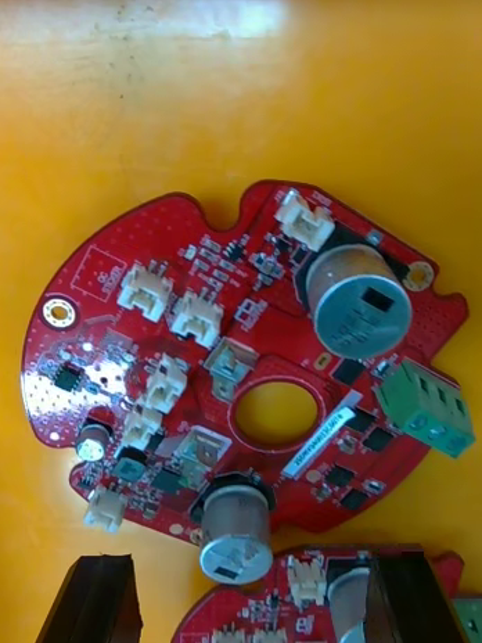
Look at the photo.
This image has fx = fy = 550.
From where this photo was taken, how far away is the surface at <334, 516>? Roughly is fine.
14 cm.
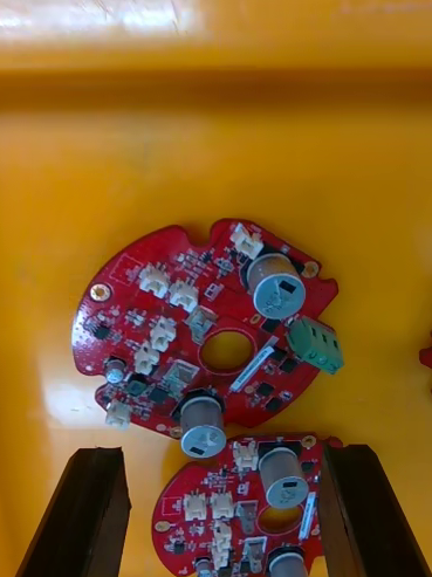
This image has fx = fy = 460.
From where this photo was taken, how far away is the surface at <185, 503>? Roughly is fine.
19 cm.
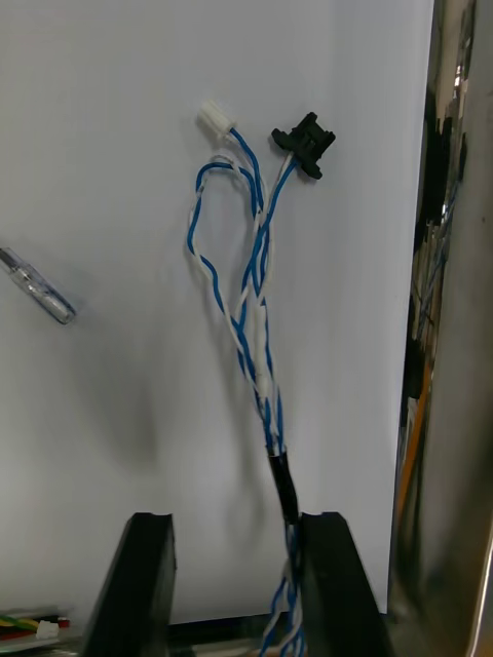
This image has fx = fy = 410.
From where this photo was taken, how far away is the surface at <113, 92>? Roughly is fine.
9 cm.
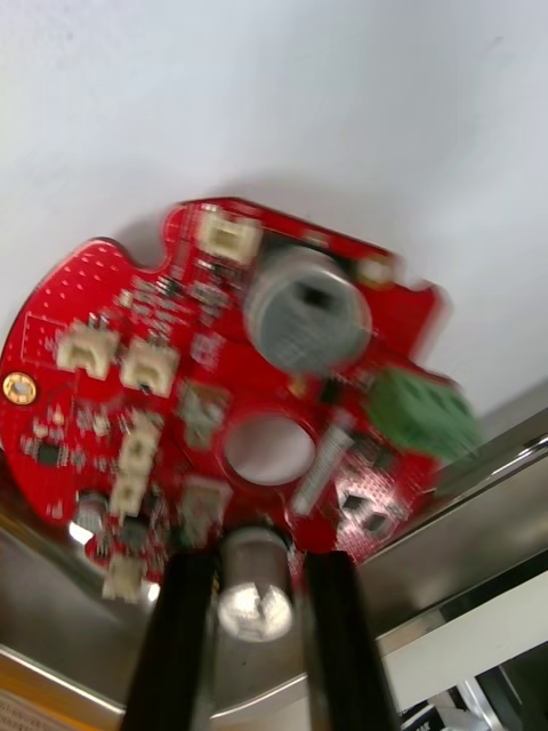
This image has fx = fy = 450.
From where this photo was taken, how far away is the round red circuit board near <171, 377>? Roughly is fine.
9 cm.
